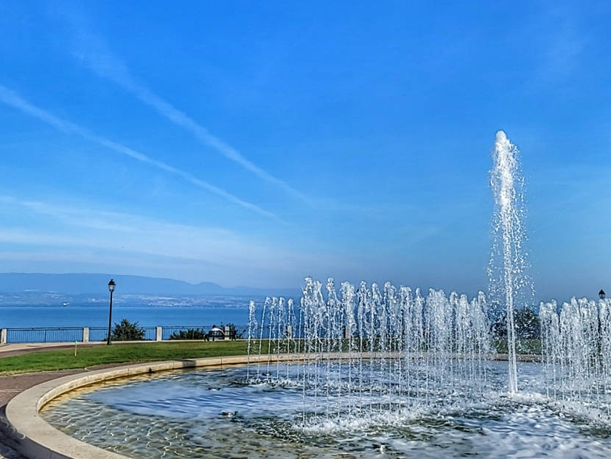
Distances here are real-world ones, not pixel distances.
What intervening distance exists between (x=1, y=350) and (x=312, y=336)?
49.9ft

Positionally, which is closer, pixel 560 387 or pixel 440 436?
pixel 440 436

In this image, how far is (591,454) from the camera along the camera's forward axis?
8.50 m

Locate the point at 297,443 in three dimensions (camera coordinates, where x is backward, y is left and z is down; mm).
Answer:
(-8616, 137, 3420)

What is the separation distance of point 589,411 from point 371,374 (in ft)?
24.6

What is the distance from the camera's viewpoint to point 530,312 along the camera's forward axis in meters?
40.0

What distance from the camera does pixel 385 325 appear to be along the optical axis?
23.6 meters

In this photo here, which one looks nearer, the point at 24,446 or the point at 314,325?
the point at 24,446

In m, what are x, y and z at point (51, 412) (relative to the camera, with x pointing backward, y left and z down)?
(-10.56, 5.10, 3.67)

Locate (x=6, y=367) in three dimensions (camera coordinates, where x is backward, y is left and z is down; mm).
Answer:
(-16922, 9655, 4464)

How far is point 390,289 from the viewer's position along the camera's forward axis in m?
23.1

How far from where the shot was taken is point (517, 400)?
521 inches

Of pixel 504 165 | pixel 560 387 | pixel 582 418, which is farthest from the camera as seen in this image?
pixel 504 165

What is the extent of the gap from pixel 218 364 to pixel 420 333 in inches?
347

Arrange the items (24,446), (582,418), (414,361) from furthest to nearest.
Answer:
(414,361), (582,418), (24,446)

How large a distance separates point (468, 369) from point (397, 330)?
15.5ft

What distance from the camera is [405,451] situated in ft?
27.2

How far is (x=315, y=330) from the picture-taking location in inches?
833

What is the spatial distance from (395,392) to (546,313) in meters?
11.8

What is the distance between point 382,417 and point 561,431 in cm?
320

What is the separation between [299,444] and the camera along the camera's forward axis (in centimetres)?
858

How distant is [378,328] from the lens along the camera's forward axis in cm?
4267

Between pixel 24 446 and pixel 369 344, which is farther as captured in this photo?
pixel 369 344
